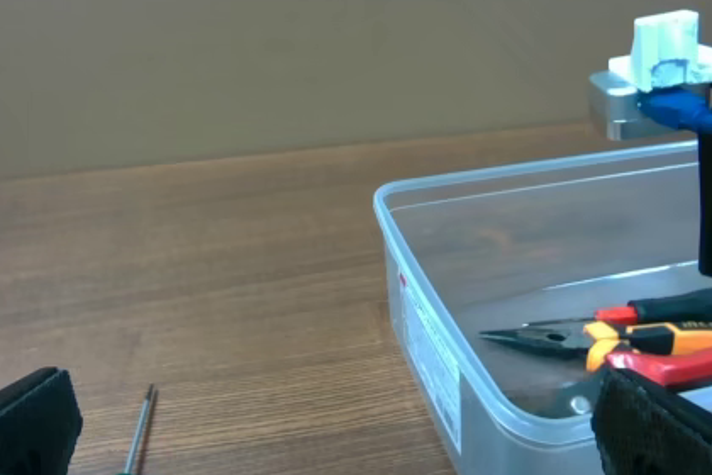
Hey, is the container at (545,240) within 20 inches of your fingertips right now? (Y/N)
Y
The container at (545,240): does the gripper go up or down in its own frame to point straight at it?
down
